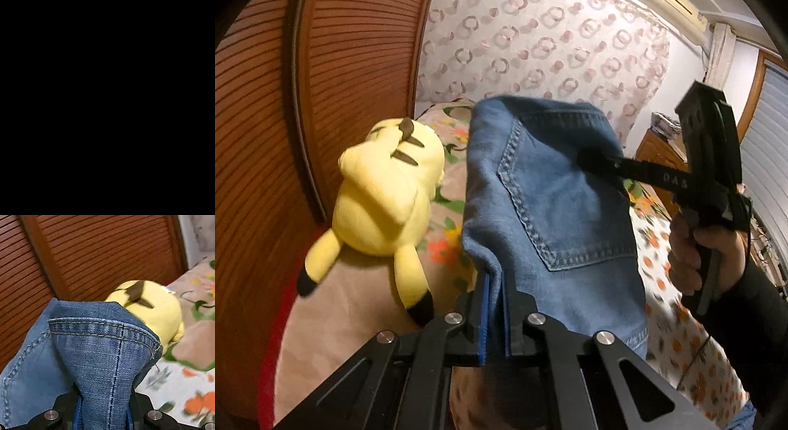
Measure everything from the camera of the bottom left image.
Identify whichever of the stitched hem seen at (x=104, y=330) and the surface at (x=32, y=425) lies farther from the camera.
stitched hem seen at (x=104, y=330)
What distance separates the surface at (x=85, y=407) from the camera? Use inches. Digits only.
4
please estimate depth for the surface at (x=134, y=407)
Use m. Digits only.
0.09
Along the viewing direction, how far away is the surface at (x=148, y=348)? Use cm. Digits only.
10
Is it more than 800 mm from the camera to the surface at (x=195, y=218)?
Yes
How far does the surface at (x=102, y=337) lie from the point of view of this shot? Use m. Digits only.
0.10
